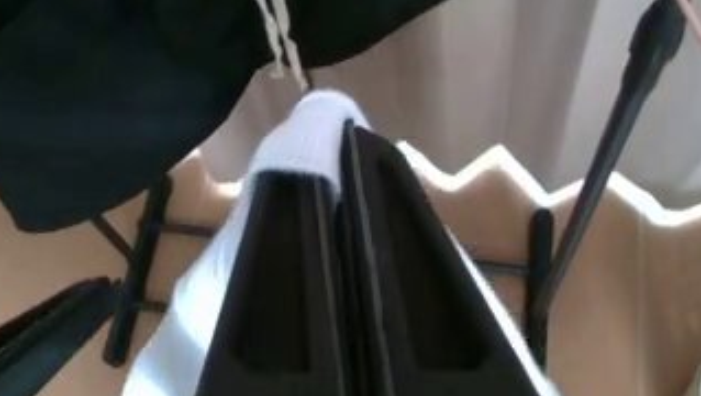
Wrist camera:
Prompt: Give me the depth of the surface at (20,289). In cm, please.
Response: 144.6 cm, roughly.

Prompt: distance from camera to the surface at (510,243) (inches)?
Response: Maybe 53.7 in.

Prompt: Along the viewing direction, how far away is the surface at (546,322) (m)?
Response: About 1.270 m from the camera.

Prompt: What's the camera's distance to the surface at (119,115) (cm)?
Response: I'd say 58.6 cm.

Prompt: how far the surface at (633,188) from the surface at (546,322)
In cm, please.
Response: That's roughly 30.5 cm.

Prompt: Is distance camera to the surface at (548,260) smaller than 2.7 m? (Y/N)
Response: Y

